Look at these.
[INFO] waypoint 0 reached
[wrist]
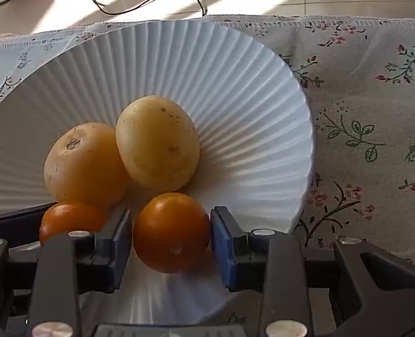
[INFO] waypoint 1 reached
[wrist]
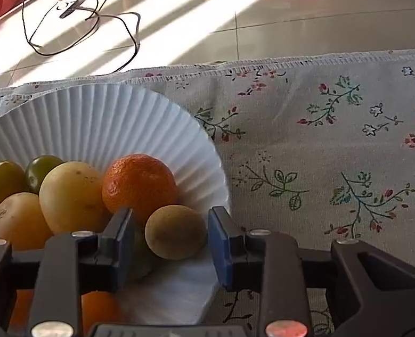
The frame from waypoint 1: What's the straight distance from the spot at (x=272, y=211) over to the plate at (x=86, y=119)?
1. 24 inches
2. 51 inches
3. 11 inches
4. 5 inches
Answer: 4
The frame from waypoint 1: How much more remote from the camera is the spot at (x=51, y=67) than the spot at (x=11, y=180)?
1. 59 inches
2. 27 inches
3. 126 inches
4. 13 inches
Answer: 2
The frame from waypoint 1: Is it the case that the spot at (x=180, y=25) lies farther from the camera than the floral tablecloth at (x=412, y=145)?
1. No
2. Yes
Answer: 2
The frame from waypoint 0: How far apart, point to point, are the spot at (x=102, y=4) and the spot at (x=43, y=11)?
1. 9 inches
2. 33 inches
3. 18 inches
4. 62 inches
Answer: 1
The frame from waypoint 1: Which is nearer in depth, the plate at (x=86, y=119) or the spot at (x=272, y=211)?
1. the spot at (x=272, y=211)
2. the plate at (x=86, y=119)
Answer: 1
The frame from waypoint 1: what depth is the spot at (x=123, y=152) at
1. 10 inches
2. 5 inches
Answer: 1
